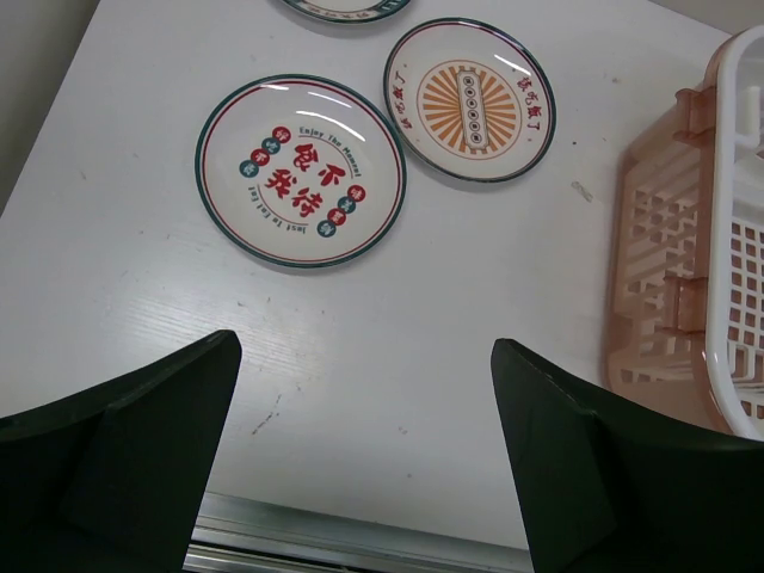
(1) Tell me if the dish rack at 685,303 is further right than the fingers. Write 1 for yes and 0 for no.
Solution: 1
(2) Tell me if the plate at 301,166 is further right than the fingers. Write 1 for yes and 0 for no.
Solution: 0
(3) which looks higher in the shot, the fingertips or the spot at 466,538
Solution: the fingertips
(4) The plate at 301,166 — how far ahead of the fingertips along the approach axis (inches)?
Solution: 12.0 in
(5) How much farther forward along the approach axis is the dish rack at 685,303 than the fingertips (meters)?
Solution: 0.138 m
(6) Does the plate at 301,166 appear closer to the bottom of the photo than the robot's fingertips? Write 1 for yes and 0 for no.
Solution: 0
